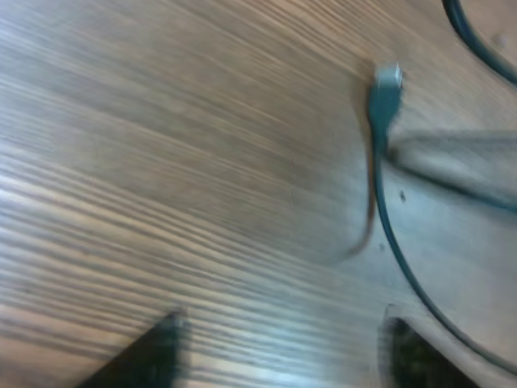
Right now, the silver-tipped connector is 20.3 cm from the gripper tips.
